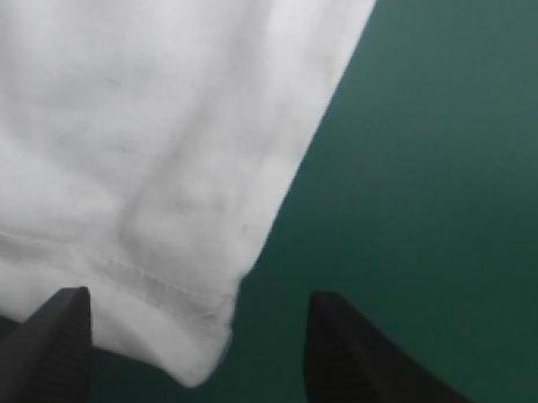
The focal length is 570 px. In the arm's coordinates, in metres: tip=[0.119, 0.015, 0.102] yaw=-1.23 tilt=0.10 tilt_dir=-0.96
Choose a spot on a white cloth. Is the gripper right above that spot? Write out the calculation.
White cloth: pixel (64, 108)
Where the gripper would land: (190, 277)
Gap right in the picture ≈ -0.030 m
Gap up in the picture ≈ 0.041 m
Picture right, in the arm's axes = (cos(yaw), sin(yaw)) = (cos(-1.23), sin(-1.23)) = (0.334, -0.942)
Picture up, in the arm's axes = (-sin(yaw), cos(yaw)) = (0.942, 0.334)
Move = gap right * picture right + gap up * picture up = -0.030 * (0.334, -0.942) + 0.041 * (0.942, 0.334) = (0.029, 0.042) m
Target = tip + move = (0.119, 0.015) + (0.029, 0.042) = (0.148, 0.057) m
Distance to move = sqrt(0.029^2 + 0.042^2) = 0.051 m
Lined up (within 0.02 m)? 0.051 >= 0.02, so no
